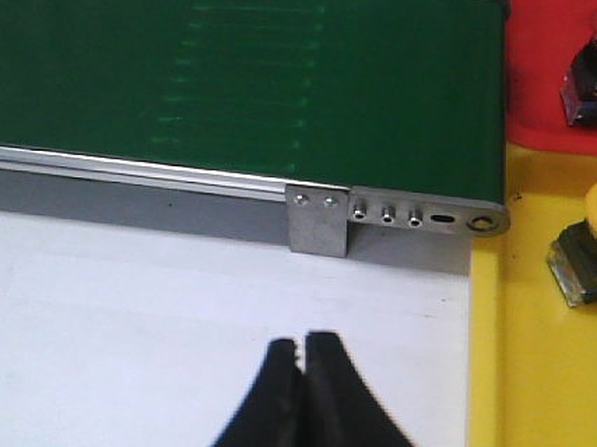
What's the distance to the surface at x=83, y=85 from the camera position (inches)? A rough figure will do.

around 15 in

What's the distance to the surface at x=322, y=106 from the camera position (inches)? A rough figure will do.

around 15 in

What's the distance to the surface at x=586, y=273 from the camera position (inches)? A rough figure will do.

around 14 in

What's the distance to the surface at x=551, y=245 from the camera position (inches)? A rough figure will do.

around 15 in

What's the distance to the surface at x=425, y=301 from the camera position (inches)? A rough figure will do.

around 15 in

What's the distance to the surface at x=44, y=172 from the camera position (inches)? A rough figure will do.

around 15 in

